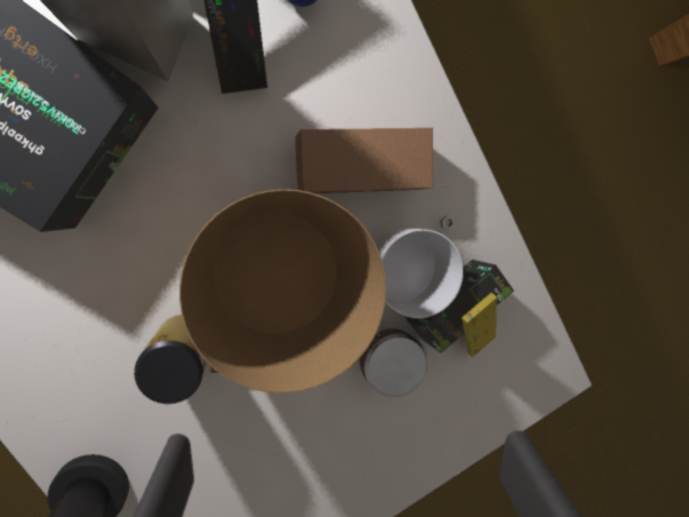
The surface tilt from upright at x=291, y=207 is 16°.
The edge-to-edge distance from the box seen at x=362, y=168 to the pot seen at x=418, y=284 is 1.8 inches.
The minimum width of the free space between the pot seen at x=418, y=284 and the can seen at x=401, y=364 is 1.3 inches.
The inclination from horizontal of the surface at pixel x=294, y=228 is 0°.
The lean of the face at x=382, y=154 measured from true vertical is 90°.
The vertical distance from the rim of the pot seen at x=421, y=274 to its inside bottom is 2.8 inches.
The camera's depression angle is 76°.
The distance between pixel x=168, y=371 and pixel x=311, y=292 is 8.0 inches.
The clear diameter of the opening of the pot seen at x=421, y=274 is 4.0 inches.
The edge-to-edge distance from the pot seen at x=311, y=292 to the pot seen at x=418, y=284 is 0.6 inches.
